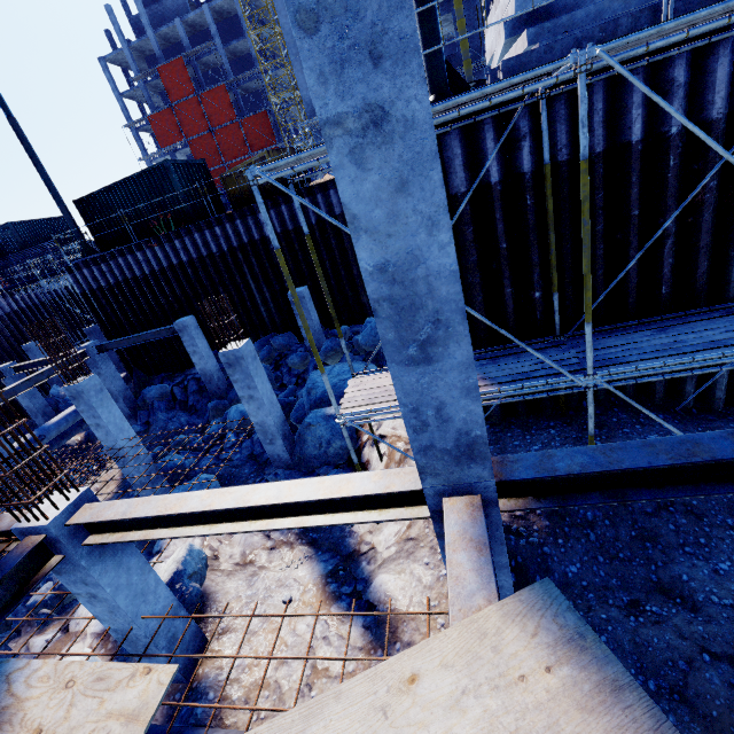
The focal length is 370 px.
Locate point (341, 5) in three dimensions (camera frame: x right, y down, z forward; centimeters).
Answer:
(-13, -178, 181)

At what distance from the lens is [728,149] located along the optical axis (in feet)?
17.7

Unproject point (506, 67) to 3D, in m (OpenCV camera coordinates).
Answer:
(2.39, -5.14, 6.29)

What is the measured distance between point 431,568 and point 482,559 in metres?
4.10

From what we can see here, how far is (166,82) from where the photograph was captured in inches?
1795

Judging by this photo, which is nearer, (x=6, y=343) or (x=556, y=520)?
(x=556, y=520)

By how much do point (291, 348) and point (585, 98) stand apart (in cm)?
1337

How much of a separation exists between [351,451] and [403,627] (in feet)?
9.20

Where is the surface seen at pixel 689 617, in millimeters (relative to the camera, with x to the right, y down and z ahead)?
(4251, 3299, 4832)

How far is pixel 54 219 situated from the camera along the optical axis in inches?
1346

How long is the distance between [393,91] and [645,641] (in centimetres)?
677

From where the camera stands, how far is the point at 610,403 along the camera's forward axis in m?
7.28

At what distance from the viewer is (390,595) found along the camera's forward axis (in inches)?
233

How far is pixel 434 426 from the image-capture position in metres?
2.87

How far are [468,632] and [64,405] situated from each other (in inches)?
1005

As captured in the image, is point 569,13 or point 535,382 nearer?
point 535,382

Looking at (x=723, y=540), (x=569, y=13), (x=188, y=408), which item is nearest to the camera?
(x=723, y=540)

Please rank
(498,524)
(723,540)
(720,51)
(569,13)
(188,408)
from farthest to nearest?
(188,408) > (569,13) > (723,540) > (720,51) > (498,524)

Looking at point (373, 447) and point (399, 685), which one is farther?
point (373, 447)

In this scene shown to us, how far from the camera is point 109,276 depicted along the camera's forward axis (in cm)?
1661

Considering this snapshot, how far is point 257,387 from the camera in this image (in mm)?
9094

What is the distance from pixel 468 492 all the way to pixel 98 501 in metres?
4.81

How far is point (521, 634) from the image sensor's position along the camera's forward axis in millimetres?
2121
